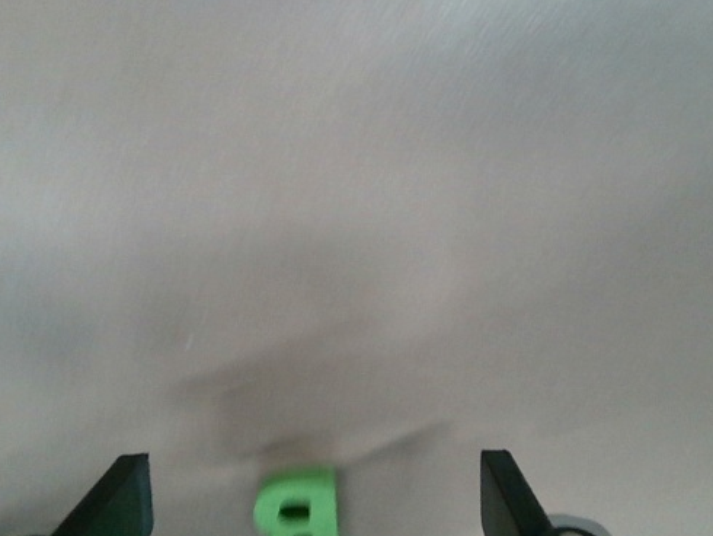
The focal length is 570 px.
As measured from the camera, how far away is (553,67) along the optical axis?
0.159 metres

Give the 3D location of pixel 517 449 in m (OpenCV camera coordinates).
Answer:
(0.052, 0.058, 0.183)

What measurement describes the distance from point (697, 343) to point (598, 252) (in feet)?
0.152

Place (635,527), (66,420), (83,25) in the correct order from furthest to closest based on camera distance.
(635,527) → (66,420) → (83,25)

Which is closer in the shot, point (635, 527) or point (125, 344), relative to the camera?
point (125, 344)

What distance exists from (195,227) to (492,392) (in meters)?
0.104

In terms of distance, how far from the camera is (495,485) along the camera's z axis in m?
0.132

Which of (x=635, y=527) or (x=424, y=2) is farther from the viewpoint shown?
(x=635, y=527)

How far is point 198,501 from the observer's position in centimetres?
17.8

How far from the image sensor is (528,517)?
0.116 metres

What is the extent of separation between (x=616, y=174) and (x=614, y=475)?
0.099 metres

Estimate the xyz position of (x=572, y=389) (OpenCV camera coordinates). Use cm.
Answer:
(6.9, 3.9, 18.0)

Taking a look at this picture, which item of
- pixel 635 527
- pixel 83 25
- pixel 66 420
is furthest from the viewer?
pixel 635 527

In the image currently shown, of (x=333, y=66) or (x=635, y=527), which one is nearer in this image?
(x=333, y=66)

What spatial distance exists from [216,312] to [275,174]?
4.4cm

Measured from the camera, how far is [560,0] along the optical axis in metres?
0.155

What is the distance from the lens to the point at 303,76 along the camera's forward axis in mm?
154

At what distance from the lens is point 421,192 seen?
6.43 inches

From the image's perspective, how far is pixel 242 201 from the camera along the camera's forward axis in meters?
0.160

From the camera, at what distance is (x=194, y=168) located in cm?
15.7

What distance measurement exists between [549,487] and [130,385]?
138 mm

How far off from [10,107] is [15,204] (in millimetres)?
27

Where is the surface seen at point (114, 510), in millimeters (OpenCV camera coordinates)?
(-55, 55, 127)
